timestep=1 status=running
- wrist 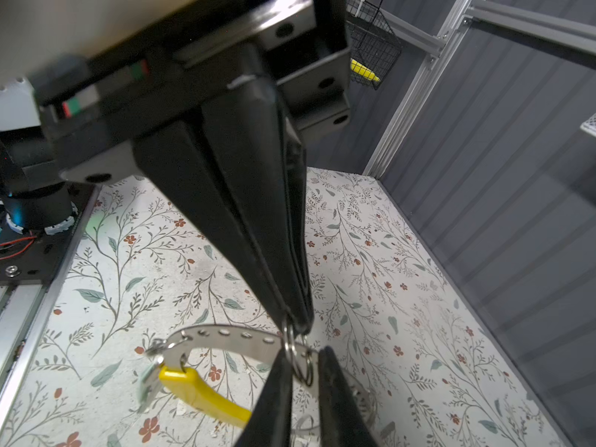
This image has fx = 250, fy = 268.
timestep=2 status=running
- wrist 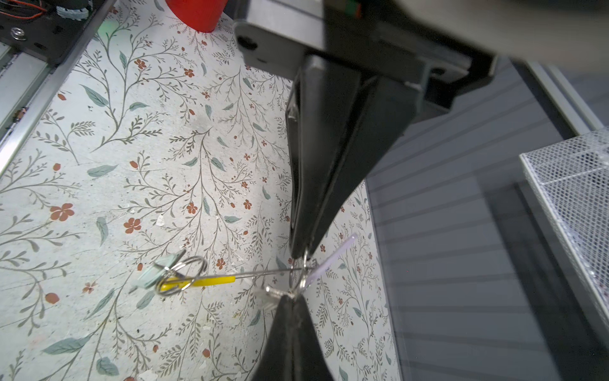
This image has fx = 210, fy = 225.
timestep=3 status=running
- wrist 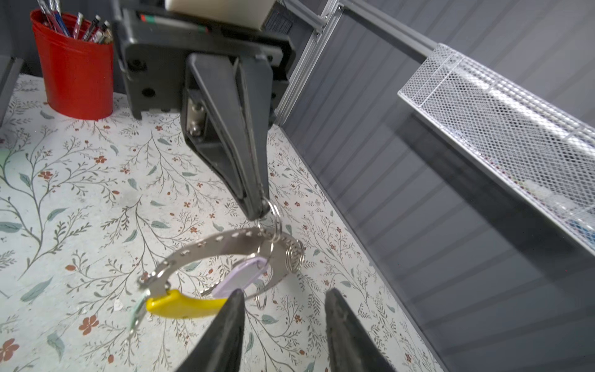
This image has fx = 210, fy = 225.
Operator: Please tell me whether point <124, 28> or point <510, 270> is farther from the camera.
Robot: Point <510, 270>
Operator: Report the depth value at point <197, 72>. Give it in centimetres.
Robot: 10.0 cm
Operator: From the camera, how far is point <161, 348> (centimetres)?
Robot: 27.4 cm
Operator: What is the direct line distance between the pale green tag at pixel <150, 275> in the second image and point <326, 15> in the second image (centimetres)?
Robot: 30.6 cm
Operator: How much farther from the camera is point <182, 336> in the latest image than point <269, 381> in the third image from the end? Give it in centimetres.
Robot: 21.7 cm
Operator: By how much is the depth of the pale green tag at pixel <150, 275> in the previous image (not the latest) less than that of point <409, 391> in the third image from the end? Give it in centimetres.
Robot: 11.4 cm
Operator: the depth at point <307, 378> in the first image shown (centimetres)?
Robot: 8.6 cm
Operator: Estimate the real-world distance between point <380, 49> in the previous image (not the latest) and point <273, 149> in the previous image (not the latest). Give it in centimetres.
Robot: 41.6 cm
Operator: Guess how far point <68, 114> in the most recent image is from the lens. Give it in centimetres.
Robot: 43.1 cm
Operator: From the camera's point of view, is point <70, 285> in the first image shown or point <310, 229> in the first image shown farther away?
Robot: Point <310, 229> in the first image shown
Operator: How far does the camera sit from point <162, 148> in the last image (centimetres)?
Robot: 50.3 cm
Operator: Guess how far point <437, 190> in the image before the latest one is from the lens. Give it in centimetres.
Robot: 59.3 cm
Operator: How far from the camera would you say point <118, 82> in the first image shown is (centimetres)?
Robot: 7.5 cm
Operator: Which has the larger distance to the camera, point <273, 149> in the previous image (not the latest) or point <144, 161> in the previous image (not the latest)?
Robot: Point <273, 149> in the previous image (not the latest)
